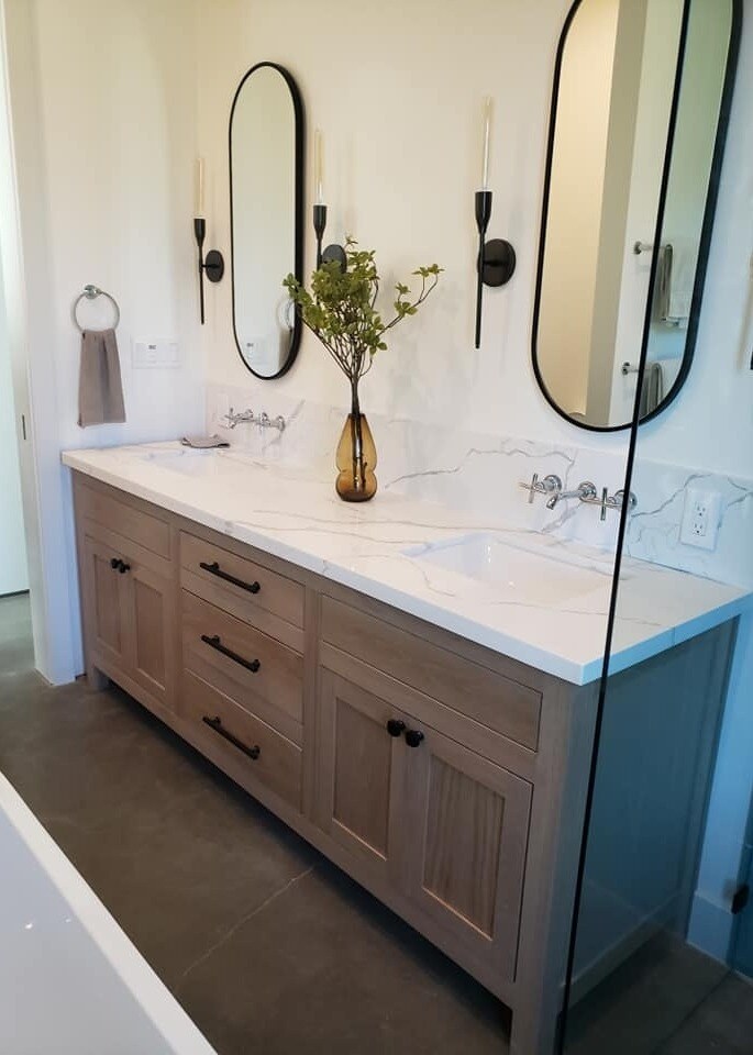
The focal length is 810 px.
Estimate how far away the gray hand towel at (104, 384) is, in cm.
282.6
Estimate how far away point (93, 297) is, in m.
2.801
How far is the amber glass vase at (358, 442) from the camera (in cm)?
225.6
